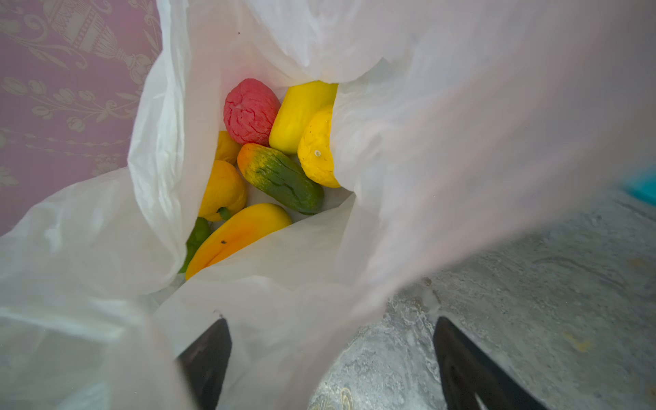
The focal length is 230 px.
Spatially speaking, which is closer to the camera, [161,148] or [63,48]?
[161,148]

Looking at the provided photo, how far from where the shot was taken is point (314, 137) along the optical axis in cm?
19.8

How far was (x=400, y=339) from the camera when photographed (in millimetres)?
190

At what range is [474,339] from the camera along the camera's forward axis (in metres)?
0.173

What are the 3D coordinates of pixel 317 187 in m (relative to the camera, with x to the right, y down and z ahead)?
(-0.012, -0.012, 0.224)

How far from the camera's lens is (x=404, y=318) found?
19.4 centimetres

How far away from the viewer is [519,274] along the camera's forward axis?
0.174m

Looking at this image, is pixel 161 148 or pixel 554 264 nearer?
pixel 161 148

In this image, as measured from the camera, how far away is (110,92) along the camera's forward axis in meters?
0.456

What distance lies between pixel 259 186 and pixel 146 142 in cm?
10.7

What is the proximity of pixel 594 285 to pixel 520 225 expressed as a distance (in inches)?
2.12

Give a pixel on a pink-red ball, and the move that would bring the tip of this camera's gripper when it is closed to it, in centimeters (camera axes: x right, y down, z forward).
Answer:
[250,110], offset (-8.7, -14.4, 16.2)

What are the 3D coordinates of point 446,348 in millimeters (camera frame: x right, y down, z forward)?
(42, 51, 84)

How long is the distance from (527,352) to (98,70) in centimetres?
72.2

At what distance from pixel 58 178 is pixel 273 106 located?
1.432 ft

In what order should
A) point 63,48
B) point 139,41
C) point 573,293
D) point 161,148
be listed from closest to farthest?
point 161,148 → point 573,293 → point 63,48 → point 139,41

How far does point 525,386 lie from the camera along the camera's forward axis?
157mm

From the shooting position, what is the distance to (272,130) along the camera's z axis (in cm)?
26.0
